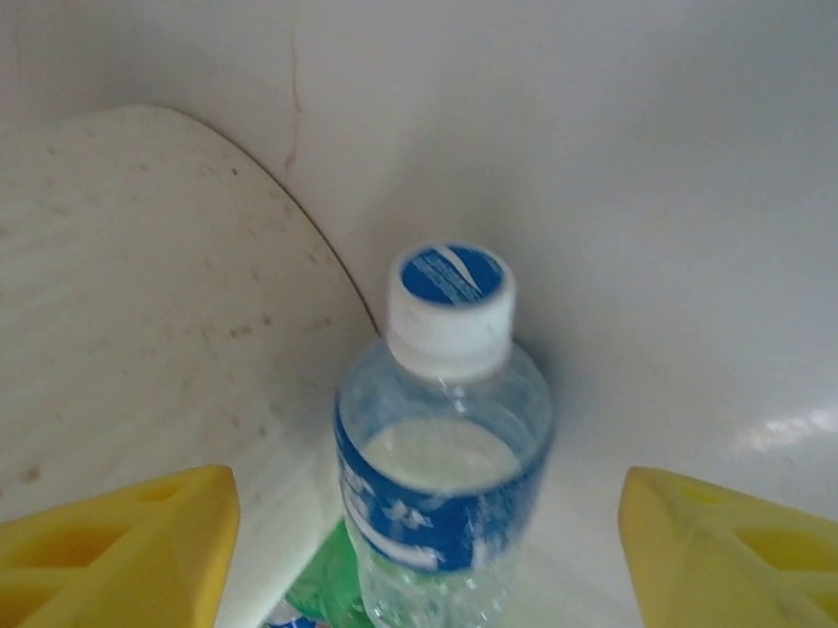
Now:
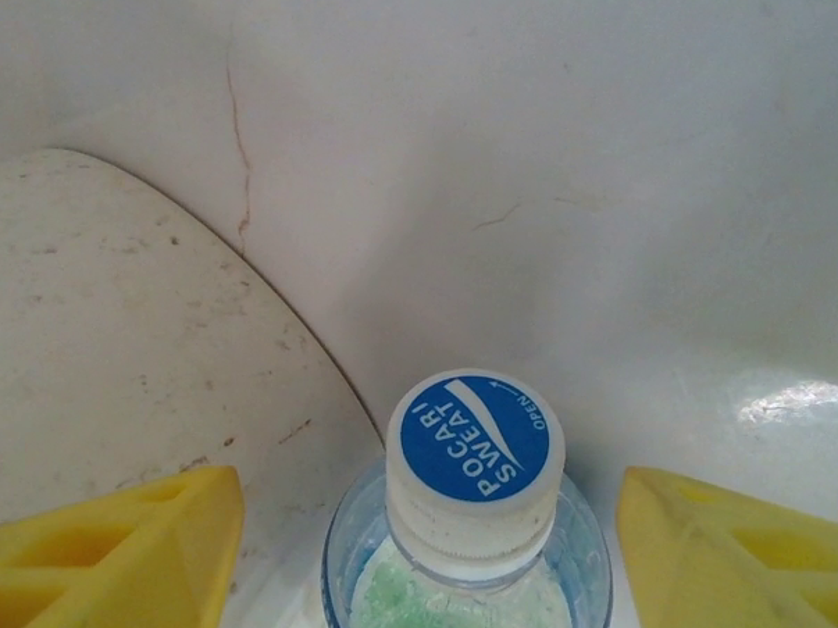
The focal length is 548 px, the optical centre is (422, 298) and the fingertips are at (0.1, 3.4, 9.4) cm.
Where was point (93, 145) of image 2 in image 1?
[176, 100]
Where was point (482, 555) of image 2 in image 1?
[455, 353]
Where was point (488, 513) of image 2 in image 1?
[457, 314]
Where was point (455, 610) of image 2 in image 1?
[434, 423]
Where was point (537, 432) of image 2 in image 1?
[495, 273]
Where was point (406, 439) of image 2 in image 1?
[405, 275]
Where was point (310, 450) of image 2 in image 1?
[326, 344]
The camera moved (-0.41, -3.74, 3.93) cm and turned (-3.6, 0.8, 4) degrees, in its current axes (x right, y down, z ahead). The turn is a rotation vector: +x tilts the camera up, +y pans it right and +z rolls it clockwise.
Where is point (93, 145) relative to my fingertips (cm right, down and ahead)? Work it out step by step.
Same point in image 1: (176, 100)
Lens distortion: small
Without the rotation = (176, 100) rotated by (3.6, -0.8, -4) degrees = (146, 77)
Disparity in y = 77 − 145 = -68 px
Pixels from centre = 77 − 298 = -221 px
Depth = (focal length × move down − pixels from centre × move ahead) / disparity = (548 × (-3.74) − (-221) × 3.93) / (-68) = (-2049.52 − (-868.53)) / (-68) = -1180.99 / (-68) = 17.4 cm
Right of the camera ≈ -10.6 cm
Down from the camera ≈ -4.9 cm
From the fingertips = (right, down, depth) − fingertips = (-10.6, -4.9, 17.4) − (0.1, 3.4, 9.4) = (-10.7, -8.3, 8.0) cm
Would closing now pinch that exact spot? no
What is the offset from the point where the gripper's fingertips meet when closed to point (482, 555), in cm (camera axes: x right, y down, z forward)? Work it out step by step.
Same point in image 1: (455, 353)
Lens distortion: small
Without the rotation = (455, 353) rotated by (3.6, -0.8, -4) degrees = (450, 316)
Disparity in y = 316 − 555 = -239 px
Pixels from centre = 316 − 298 = 18 px
Depth = (focal length × move down − pixels from centre × move ahead) / disparity = (548 × (-3.74) − 18 × 3.93) / (-239) = (-2049.52 − 70.74) / (-239) = -2120.26 / (-239) = 8.9 cm
Right of the camera = (x − centre x) × depth / focal length = (482 − 422) × 8.9 / 548 = 1.0 cm
Down from the camera = (y − centre y) × depth / focal length = (555 − 298) × 8.9 / 548 = 4.2 cm
From the fingertips = (right, down, depth) − fingertips = (1.0, 4.2, 8.9) − (0.1, 3.4, 9.4) = (0.9, 0.8, -0.5) cm
Would closing now pinch that exact spot? yes
